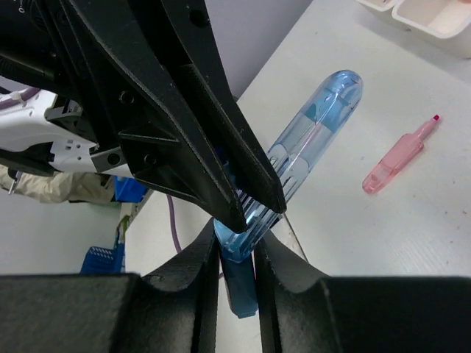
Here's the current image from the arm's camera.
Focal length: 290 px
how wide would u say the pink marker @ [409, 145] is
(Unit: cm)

Width-wise, the pink marker @ [409, 145] comes in at 2.6cm.

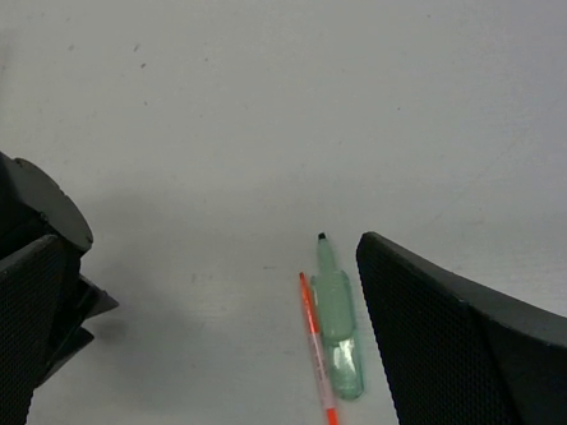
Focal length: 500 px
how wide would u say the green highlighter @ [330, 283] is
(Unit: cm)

Width-wise, the green highlighter @ [330, 283] comes in at 2.3cm.

